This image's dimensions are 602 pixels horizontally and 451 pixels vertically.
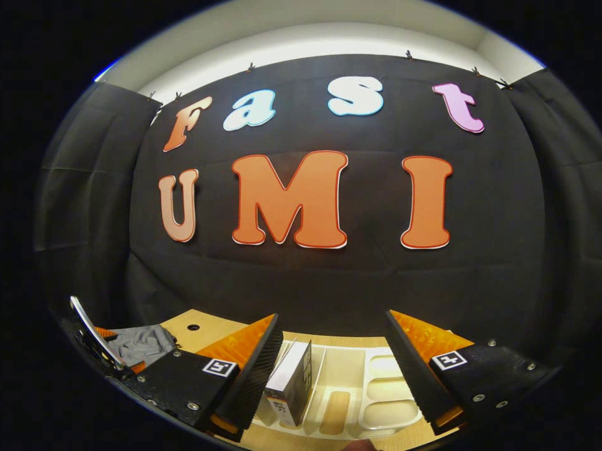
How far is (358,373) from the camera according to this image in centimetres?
29.5

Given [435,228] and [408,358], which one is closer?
[408,358]

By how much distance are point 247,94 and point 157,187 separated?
0.606m

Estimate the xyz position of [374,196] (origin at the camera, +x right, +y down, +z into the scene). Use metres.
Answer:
(0.189, -0.085, 0.493)

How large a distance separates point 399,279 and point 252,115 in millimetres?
782

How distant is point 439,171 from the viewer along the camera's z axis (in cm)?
43.5

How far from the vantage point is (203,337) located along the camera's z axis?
573 mm

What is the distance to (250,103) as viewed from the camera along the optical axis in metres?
0.628

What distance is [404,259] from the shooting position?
49.0 cm

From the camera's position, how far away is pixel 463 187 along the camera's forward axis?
0.422 metres

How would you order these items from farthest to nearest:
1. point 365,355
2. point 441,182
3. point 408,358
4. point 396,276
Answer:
point 396,276 → point 441,182 → point 365,355 → point 408,358

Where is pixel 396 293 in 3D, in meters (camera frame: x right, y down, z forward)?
(0.276, 0.228, 0.512)

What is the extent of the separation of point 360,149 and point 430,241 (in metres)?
0.345

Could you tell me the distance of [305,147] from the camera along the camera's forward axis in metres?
0.543

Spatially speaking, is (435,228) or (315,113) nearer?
(435,228)

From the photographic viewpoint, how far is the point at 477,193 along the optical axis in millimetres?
411

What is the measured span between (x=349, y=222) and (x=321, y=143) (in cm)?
26.9
